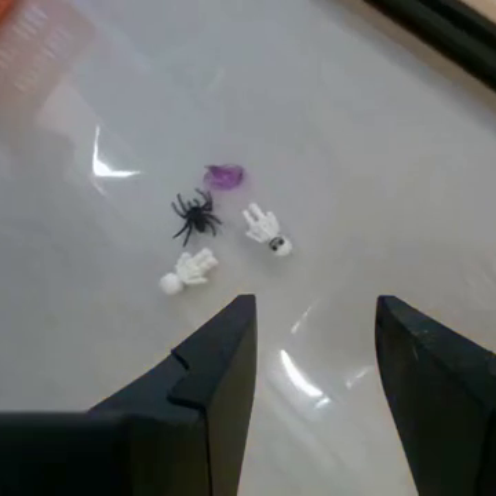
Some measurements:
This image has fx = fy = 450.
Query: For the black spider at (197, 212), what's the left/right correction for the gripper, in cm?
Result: It's 6.2cm left.
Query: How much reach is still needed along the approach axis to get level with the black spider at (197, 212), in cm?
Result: 16.0cm from the fingertips.
